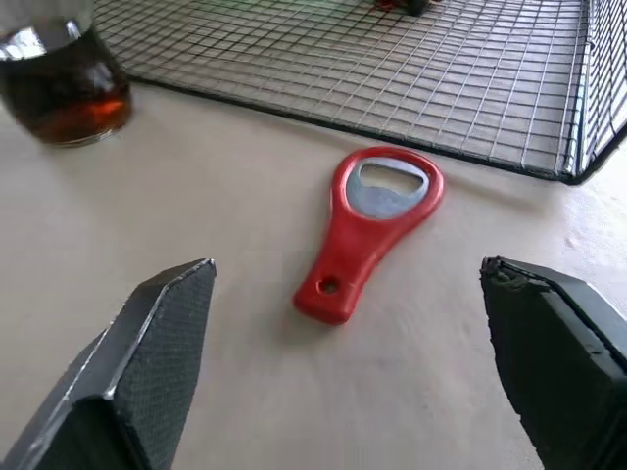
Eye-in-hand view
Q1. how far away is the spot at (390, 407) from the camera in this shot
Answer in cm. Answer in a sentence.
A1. The range from the camera to the spot at (390, 407) is 10.9 centimeters.

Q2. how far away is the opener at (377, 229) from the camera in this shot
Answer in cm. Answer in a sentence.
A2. The range from the camera to the opener at (377, 229) is 14.9 centimeters.

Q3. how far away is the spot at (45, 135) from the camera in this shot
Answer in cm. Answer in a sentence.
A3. The range from the camera to the spot at (45, 135) is 19.5 centimeters.

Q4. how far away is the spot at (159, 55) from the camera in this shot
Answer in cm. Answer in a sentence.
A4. The range from the camera to the spot at (159, 55) is 25.2 centimeters.

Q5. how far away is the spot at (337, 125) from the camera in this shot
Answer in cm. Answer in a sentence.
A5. The range from the camera to the spot at (337, 125) is 19.6 centimeters.

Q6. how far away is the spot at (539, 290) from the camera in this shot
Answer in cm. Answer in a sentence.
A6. The range from the camera to the spot at (539, 290) is 7.5 centimeters.

